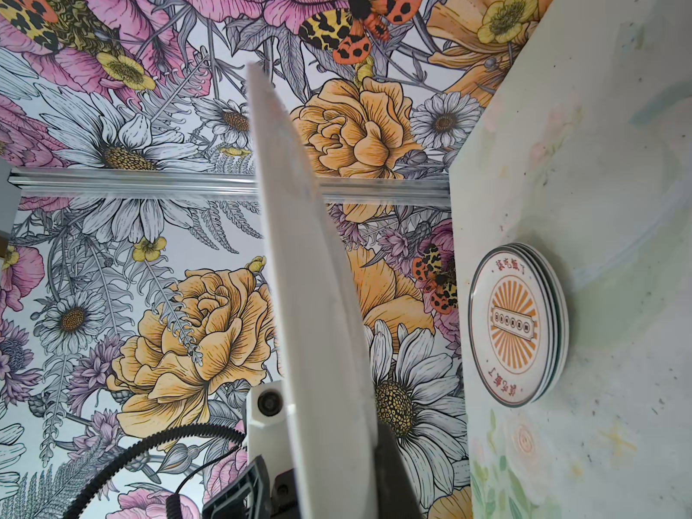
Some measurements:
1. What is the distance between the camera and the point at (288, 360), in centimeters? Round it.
6 cm
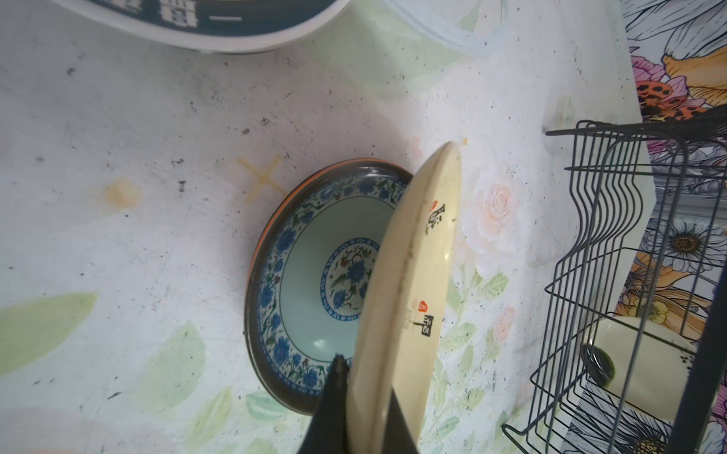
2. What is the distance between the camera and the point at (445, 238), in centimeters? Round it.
17 cm
